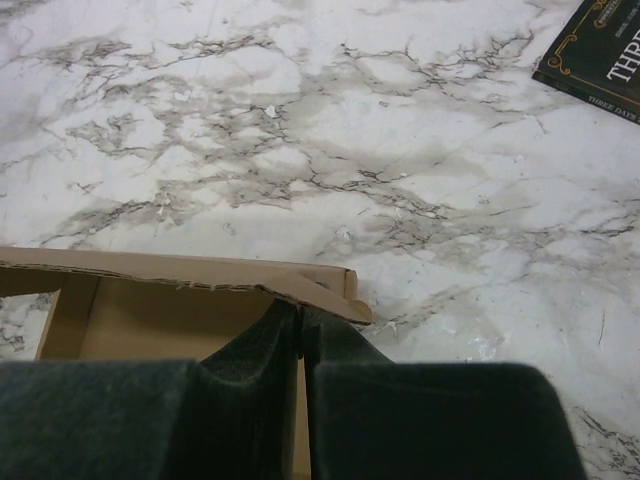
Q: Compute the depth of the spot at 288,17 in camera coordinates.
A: 34.8 cm
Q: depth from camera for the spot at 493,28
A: 30.7 cm
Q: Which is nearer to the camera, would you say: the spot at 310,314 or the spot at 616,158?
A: the spot at 310,314
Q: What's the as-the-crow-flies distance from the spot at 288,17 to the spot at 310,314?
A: 32.5 cm
